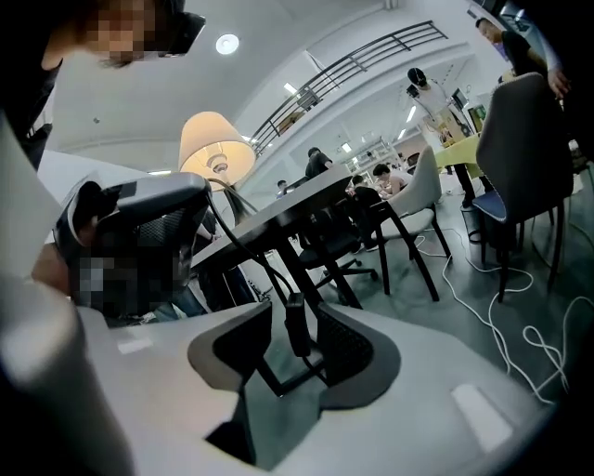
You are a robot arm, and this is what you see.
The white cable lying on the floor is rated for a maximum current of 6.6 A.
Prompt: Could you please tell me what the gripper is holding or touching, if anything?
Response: A small black block on a dark cord hangs by the jaws, but it isn't clear that the gripper is holding it.

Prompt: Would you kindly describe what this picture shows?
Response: It is a tilted wide-angle view of a bright indoor workspace with a lit lamp, tables, chairs, several people and an upper level with a railing.

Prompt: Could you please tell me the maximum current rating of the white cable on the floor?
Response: The white cable is rated for a maximum of 6.6 A.

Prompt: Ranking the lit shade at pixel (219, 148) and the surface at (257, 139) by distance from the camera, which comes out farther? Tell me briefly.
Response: The surface at (257, 139), it's more distant.

